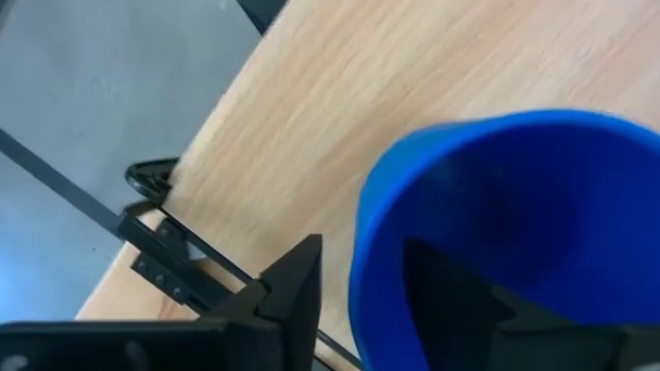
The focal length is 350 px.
What depth does the camera see point x=445, y=195 at? About 172 millimeters.
What depth does the camera see point x=274, y=295 at? About 66 millimeters.
What depth does the camera see point x=599, y=233 at? About 116 millimeters.
What depth does the camera see point x=172, y=191 at? About 188 millimeters.
What depth does the camera see point x=243, y=190 at? About 183 millimeters.
